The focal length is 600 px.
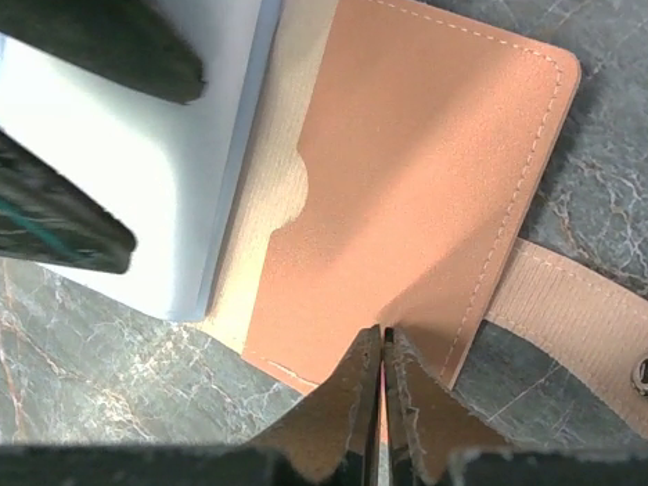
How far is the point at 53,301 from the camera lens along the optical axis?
21.4 cm

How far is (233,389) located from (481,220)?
0.092 meters

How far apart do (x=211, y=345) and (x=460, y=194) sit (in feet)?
0.295

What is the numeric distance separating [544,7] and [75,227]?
0.105m

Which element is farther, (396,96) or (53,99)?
(53,99)

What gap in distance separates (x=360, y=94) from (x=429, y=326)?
0.059 meters

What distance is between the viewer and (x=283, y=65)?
15.6 centimetres

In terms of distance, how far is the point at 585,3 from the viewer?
123 millimetres

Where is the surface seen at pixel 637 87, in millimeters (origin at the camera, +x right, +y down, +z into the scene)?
(66, -33, 120)

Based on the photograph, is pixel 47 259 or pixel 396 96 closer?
pixel 47 259

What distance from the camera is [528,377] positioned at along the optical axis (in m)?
0.138

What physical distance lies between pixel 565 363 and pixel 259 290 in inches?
3.29

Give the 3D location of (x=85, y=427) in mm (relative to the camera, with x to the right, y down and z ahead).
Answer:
(-83, 64, 215)

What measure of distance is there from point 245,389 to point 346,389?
0.282ft

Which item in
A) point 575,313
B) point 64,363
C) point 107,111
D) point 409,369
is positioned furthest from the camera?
point 64,363

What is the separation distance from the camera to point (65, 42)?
0.458 ft

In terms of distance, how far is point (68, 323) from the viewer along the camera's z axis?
211 mm

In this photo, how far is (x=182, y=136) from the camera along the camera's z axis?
163mm

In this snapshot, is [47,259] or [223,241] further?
[223,241]

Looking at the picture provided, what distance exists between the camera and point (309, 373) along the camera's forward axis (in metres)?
0.165

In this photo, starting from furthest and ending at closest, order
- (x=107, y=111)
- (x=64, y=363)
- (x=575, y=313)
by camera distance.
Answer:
(x=64, y=363), (x=107, y=111), (x=575, y=313)

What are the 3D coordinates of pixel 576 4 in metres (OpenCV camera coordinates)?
(0.054, -0.051, 0.124)

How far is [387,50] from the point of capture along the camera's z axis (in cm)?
14.2
